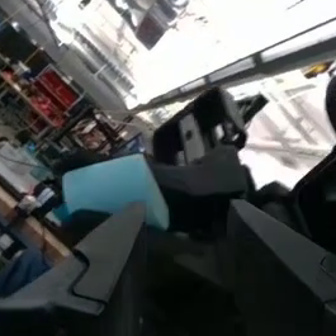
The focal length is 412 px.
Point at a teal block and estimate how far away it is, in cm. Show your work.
Pixel: (109, 192)
Endpoints: (62, 181), (162, 193)
Size in the image = sqrt((162 - 62)**2 + (193 - 181)**2) = 101 px
True size ~ 3.6 cm
Distance = focal length * true size / size in the image = 412 * 3.6 / 101 = 14.7 cm
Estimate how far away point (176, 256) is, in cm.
14.4
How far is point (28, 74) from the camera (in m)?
5.49
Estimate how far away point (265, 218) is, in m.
0.09
